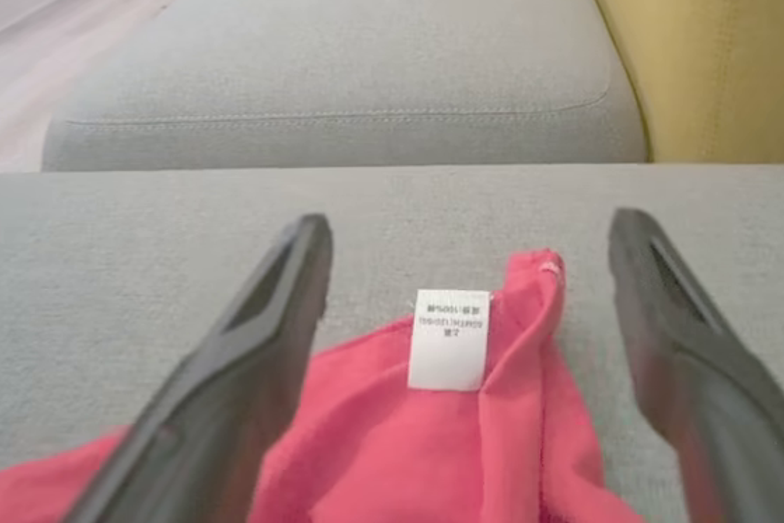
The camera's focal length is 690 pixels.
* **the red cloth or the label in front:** the red cloth
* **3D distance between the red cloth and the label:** 5cm
